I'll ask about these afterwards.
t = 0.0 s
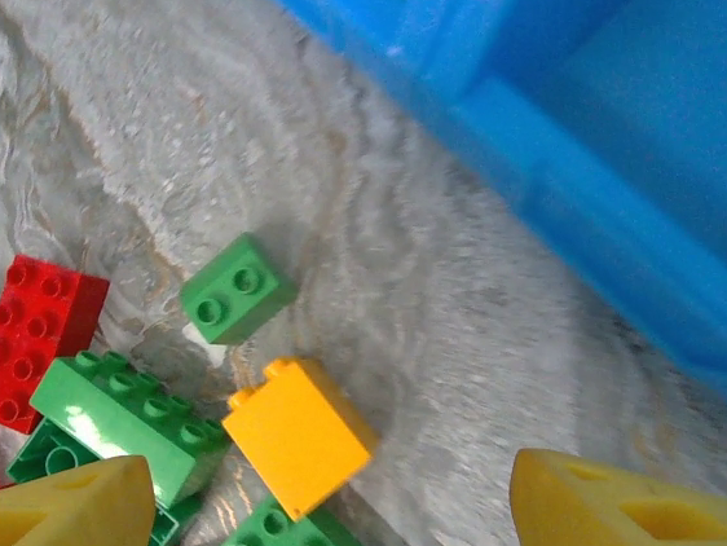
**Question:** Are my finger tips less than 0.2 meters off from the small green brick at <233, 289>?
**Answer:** Yes

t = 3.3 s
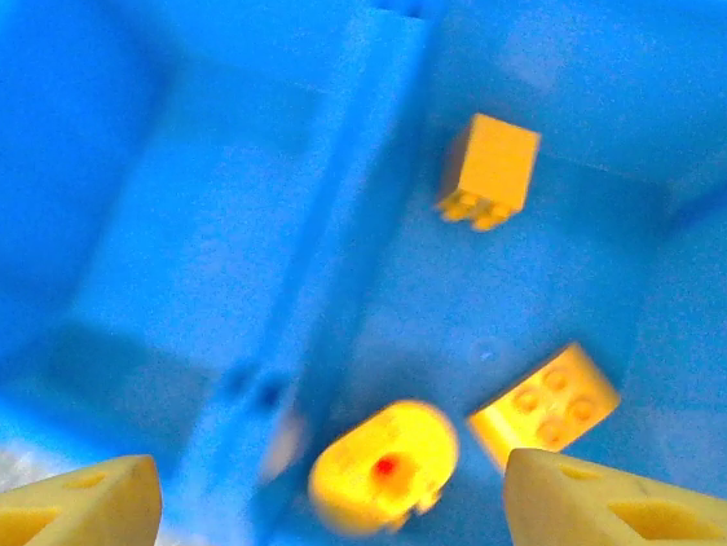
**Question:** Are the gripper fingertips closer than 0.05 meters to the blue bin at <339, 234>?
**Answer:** No

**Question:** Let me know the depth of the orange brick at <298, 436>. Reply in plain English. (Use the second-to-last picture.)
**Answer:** Looks like 0.16 meters.

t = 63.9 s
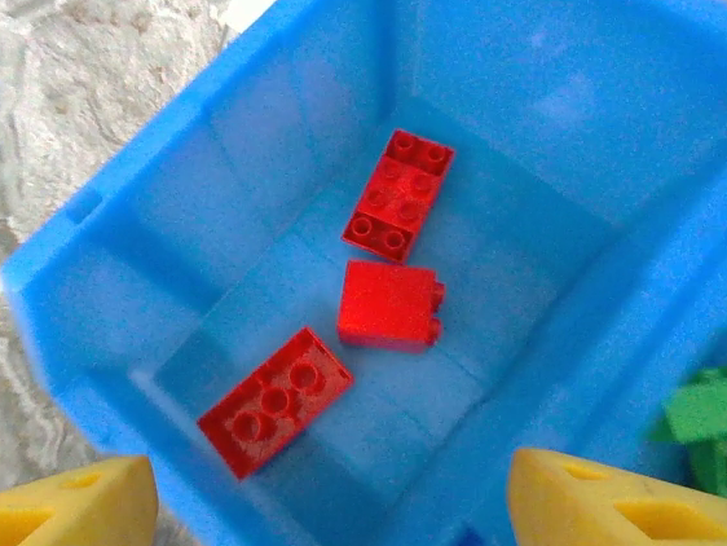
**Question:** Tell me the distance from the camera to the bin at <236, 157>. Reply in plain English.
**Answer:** Estimated at 0.19 meters.

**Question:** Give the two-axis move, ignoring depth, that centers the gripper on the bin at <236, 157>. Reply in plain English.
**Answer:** Just 0.03 meters to the left and 0.04 meters up.

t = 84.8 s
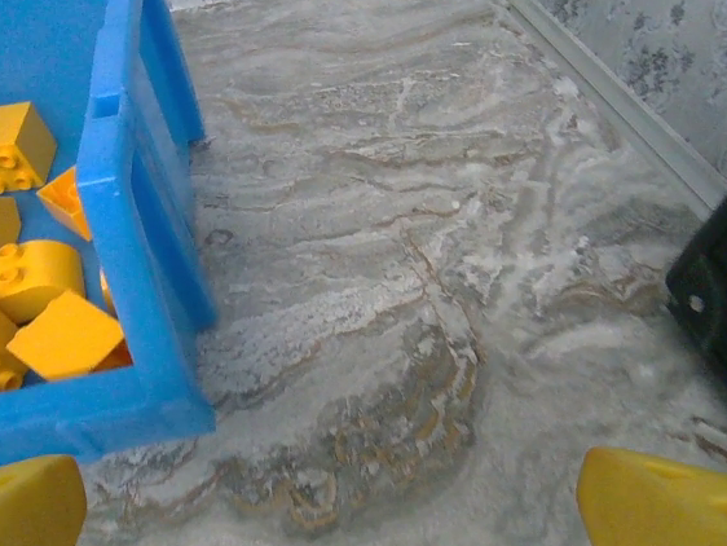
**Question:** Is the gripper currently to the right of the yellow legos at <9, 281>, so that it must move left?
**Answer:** Yes

